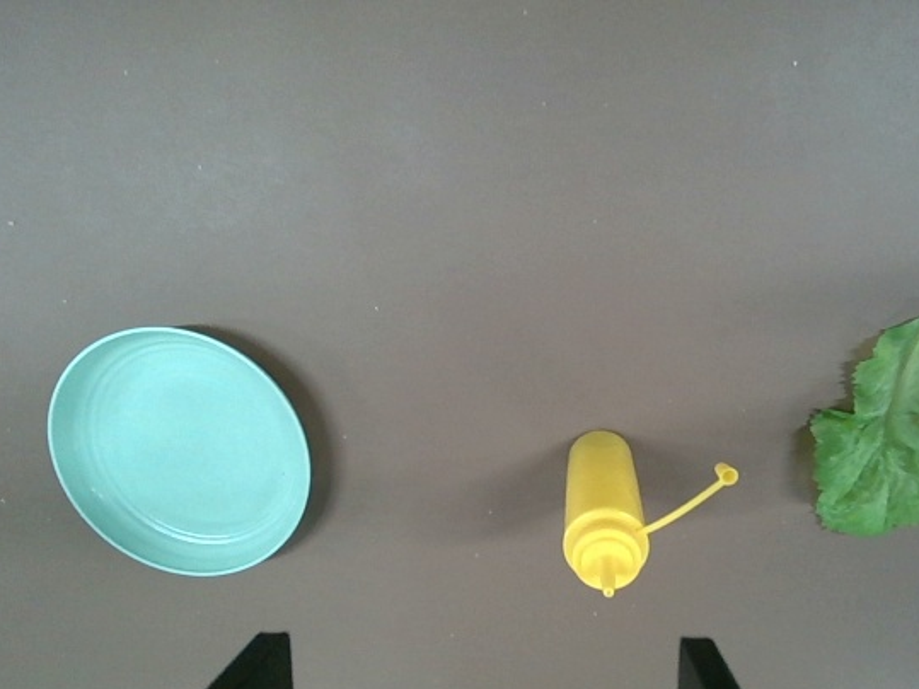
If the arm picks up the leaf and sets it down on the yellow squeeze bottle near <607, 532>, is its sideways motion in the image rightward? No
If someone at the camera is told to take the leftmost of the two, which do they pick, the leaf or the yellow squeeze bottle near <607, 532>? The yellow squeeze bottle
